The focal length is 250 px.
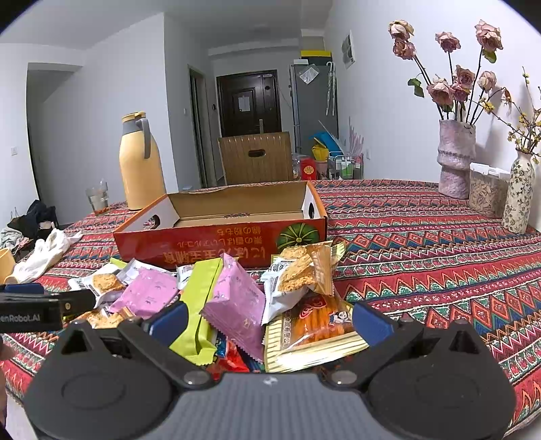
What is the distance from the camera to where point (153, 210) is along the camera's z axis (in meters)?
0.474

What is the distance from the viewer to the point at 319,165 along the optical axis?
7.360 feet

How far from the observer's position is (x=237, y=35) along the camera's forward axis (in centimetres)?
325.3

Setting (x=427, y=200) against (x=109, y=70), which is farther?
(x=109, y=70)

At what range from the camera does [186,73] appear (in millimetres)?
2860

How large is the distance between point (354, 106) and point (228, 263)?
2.398 metres

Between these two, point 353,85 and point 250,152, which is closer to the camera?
point 250,152

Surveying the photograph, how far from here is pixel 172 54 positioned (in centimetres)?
236.1

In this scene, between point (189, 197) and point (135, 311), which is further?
point (189, 197)

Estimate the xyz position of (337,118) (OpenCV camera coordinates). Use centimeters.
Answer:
(84.4, -159.9, 284.3)

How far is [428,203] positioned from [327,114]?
276.4cm

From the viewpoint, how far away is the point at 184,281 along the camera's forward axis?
304 millimetres

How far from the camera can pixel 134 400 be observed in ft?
0.137

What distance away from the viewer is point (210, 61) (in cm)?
384.2

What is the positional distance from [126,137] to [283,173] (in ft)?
2.890

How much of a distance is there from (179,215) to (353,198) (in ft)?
1.455

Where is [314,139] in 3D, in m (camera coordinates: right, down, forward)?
(0.504, -1.219, 2.725)

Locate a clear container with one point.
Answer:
[487, 193]

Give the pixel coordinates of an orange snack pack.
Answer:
[314,325]
